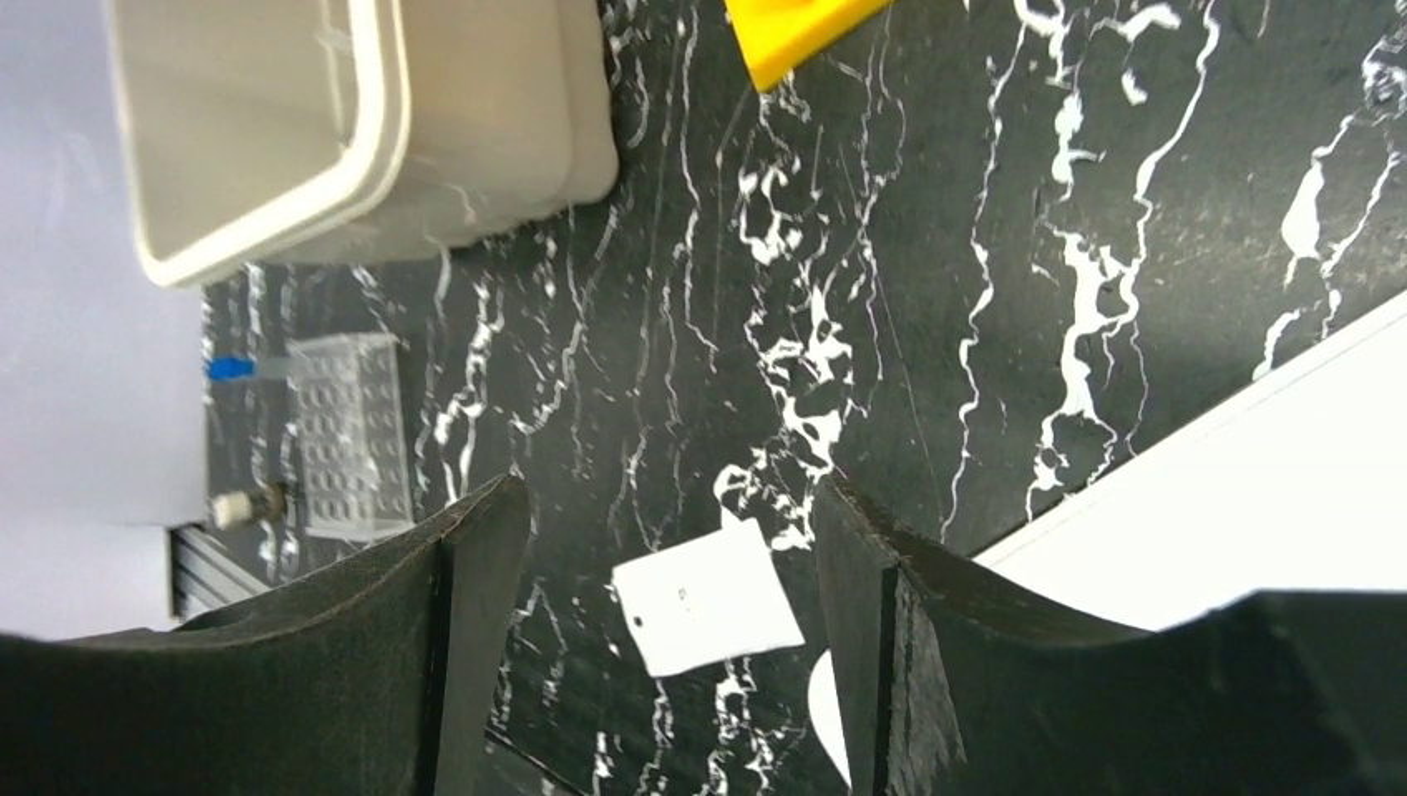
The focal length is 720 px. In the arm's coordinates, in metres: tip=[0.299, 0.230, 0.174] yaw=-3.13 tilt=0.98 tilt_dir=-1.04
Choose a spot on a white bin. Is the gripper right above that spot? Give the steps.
White bin: at (309, 83)
Where the gripper would land: (923, 425)
Gap right in the picture ≈ -0.333 m
Gap up in the picture ≈ 0.185 m
Picture right, in the arm's axes = (cos(yaw), sin(yaw)) = (cos(-3.13), sin(-3.13)) = (-1.000, -0.012)
Picture up, in the arm's axes = (-sin(yaw), cos(yaw)) = (0.012, -1.000)
Move = gap right * picture right + gap up * picture up = -0.333 * (-1.000, -0.012) + 0.185 * (0.012, -1.000) = (0.335, -0.181) m
New position = tip + move = (0.299, 0.230) + (0.335, -0.181) = (0.634, 0.049) m
Distance to move = sqrt(0.335^2 + (-0.181)^2) = 0.381 m
Lined up (within 0.02 m)? 0.381 >= 0.02, so no
